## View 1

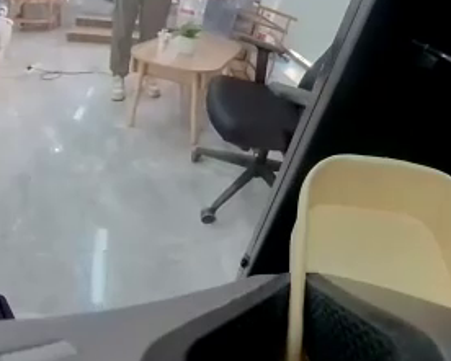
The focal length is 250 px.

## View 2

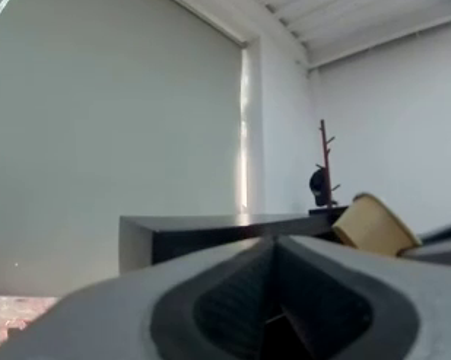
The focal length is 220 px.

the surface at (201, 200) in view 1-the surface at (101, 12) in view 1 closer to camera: the surface at (201, 200) in view 1
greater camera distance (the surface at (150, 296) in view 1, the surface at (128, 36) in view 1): the surface at (128, 36) in view 1
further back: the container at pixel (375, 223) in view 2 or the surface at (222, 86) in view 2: the surface at (222, 86) in view 2
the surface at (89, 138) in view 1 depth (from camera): 4.4 feet
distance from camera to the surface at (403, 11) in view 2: 4.4 feet
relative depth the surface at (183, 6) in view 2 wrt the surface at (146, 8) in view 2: 0.6 feet
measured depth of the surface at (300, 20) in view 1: 5.8 feet
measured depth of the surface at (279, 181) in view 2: 5.6 feet
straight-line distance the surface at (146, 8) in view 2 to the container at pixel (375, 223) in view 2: 5.6 feet
